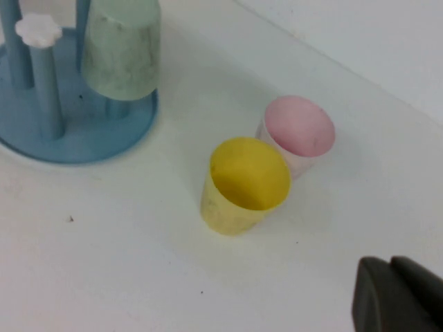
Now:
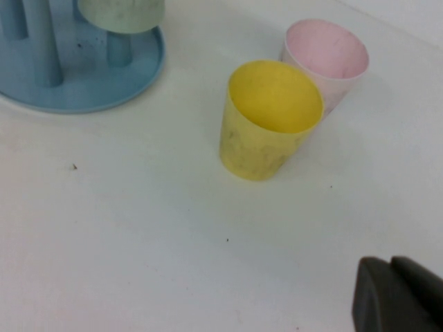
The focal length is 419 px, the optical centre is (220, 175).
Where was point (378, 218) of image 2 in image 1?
[334, 273]
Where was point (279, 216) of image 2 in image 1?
[248, 269]
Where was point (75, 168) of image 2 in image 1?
[72, 220]
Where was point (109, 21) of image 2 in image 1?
[110, 91]
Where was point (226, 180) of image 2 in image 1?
[204, 234]
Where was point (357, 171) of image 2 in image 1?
[320, 228]
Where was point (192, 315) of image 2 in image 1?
out of view
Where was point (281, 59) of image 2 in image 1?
[258, 133]
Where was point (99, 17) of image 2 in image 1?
[101, 87]
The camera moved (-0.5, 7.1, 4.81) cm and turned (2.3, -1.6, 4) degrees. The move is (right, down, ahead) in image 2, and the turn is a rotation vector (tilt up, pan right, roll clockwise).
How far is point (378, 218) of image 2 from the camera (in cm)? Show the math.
Match in image 1: (334, 273)
Lens distortion: small
Without the rotation = (334, 273) rotated by (-2.3, 1.6, -4) degrees = (355, 283)
Disparity in y = 283 - 218 = 65 px
Pixels from centre = 283 - 175 = 108 px
Depth = (focal length * move down - pixels from centre * move ahead) / disparity = (419 * 7.1 - 108 * 4.81) / 65 = (2974.9 - 519.48) / 65 = 2455.42 / 65 = 37.8 cm
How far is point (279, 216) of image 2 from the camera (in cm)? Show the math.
Match in image 1: (248, 269)
Lens distortion: small
Without the rotation = (248, 269) rotated by (-2.3, 1.6, -4) degrees = (267, 284)
Disparity in y = 284 - 216 = 68 px
Pixels from centre = 284 - 175 = 109 px
Depth = (focal length * move down - pixels from centre * move ahead) / disparity = (419 * 7.1 - 109 * 4.81) / 68 = (2974.9 - 524.29) / 68 = 2450.61 / 68 = 36.0 cm
